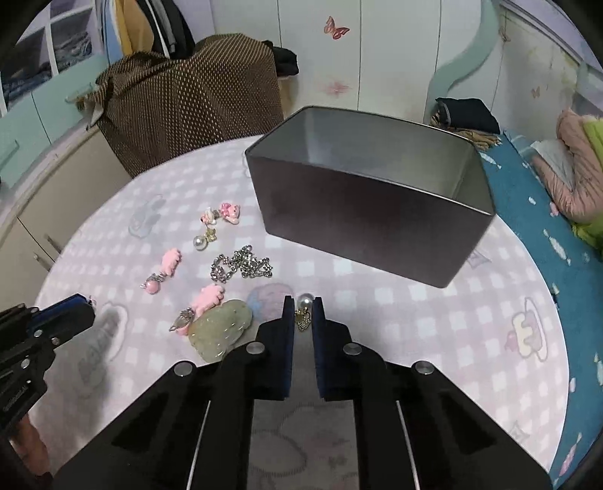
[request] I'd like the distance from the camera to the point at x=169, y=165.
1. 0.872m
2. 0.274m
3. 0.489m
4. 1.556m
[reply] 2
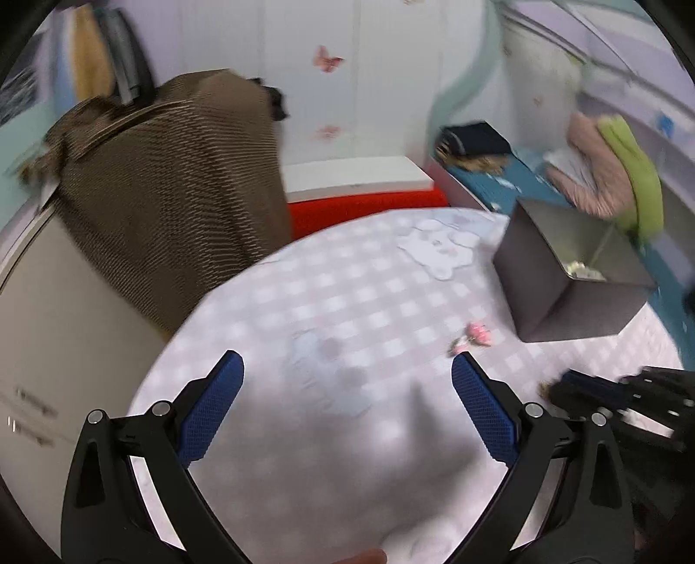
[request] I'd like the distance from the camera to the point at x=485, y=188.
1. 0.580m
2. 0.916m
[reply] 2
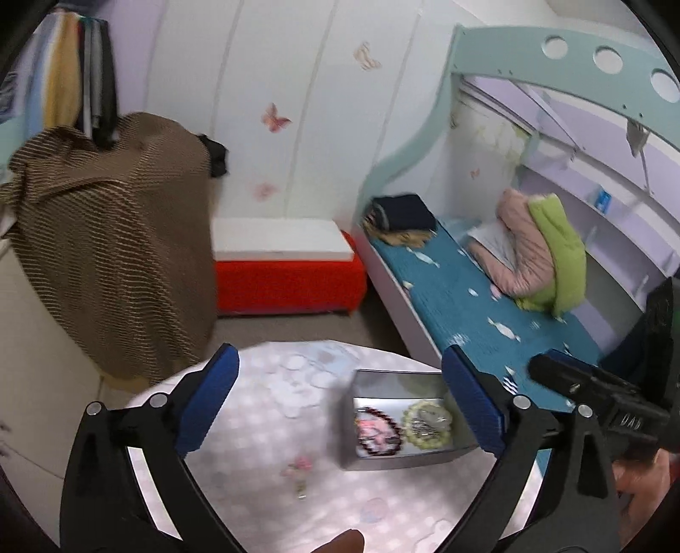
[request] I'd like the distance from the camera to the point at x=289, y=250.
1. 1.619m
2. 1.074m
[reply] 2
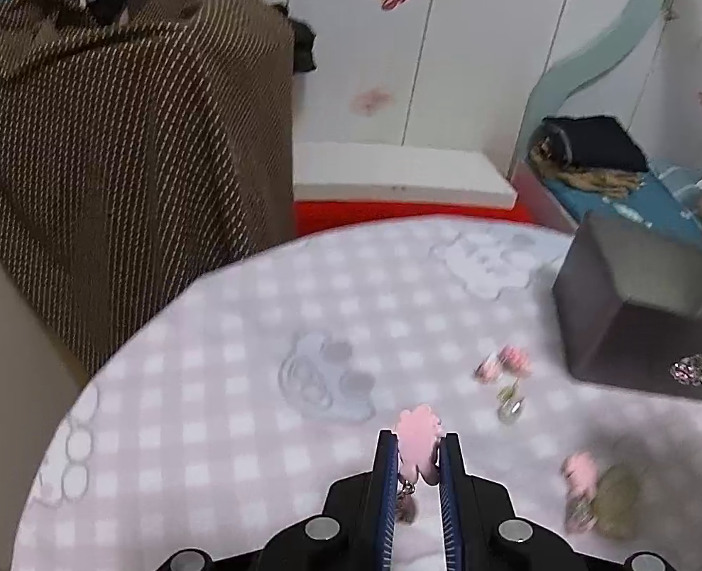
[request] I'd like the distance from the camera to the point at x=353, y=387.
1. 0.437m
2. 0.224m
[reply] 2
